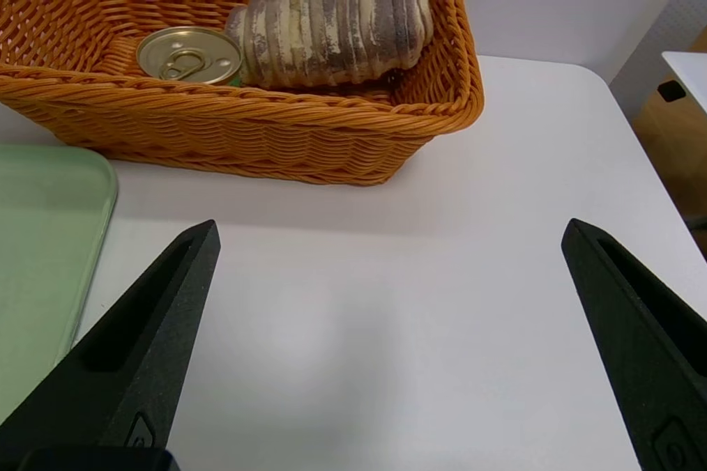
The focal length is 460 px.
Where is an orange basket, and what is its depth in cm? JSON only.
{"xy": [249, 132], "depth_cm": 26.0}
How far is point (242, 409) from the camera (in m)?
0.230
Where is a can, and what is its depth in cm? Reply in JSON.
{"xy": [187, 55], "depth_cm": 30.5}
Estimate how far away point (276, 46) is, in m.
0.315
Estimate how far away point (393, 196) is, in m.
0.332
